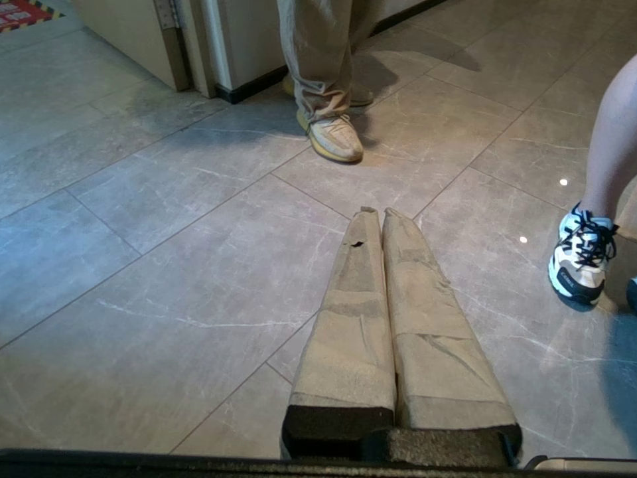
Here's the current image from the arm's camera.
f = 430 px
Question: How big is the shoe at [584, 251] along its longest side?
A) 0.299 meters
B) 0.198 meters
Answer: B) 0.198 meters

Question: Estimate the camera's range to the shoe at [584, 251].
A) 0.567 meters
B) 0.209 meters
C) 0.934 meters
D) 0.344 meters
Answer: C) 0.934 meters

